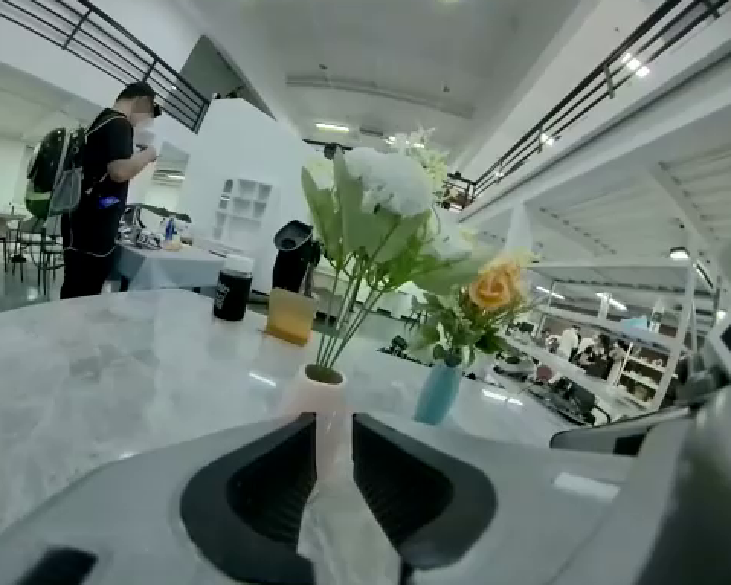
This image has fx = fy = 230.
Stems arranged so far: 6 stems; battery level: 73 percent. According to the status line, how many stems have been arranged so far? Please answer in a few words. 6 stems
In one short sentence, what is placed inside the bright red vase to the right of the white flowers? The vase on the right is blue rather than red, and it holds an orange flower with green leaves.
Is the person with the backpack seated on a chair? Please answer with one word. No
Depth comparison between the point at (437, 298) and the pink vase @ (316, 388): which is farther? point at (437, 298)
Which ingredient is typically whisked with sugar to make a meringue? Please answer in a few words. Egg whites
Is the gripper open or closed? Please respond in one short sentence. The gripper is open.
